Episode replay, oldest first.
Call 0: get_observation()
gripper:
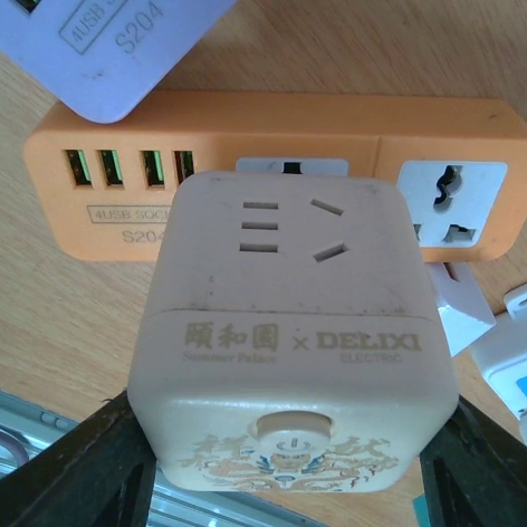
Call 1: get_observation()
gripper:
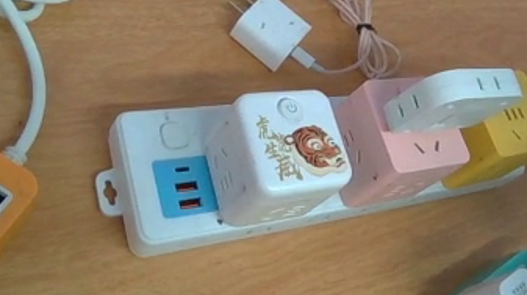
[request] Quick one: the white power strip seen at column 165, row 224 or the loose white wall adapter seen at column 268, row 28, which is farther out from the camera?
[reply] Of the two, the loose white wall adapter seen at column 268, row 28 and the white power strip seen at column 165, row 224, the farther is the loose white wall adapter.
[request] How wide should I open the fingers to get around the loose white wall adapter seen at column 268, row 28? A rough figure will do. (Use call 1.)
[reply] The real width of the loose white wall adapter seen at column 268, row 28 is roughly 0.04 metres.
